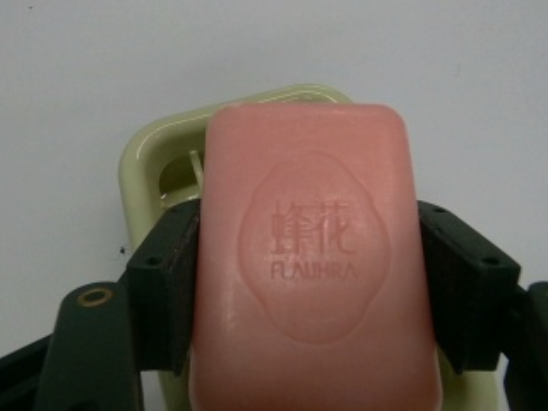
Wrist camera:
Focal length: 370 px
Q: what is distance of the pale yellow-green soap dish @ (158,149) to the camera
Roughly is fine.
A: Approximately 12 centimetres
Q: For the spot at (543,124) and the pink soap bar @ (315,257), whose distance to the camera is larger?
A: The spot at (543,124)
